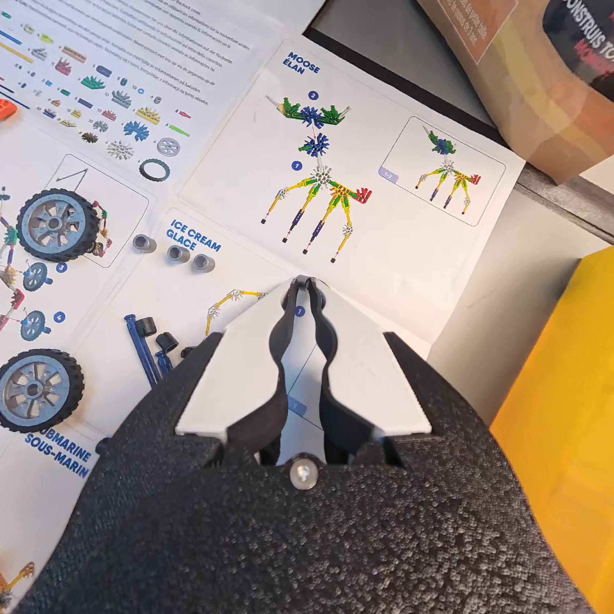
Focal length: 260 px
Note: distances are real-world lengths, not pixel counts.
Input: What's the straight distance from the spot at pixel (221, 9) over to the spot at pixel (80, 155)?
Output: 14.2 centimeters
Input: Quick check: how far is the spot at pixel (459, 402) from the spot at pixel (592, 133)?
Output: 18.1 centimeters
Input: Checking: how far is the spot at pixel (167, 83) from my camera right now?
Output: 17.6 centimeters
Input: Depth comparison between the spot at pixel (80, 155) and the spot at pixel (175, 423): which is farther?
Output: The spot at pixel (80, 155)
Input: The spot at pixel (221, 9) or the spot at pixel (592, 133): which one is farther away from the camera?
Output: The spot at pixel (221, 9)
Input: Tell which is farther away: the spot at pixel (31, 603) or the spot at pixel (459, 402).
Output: The spot at pixel (459, 402)
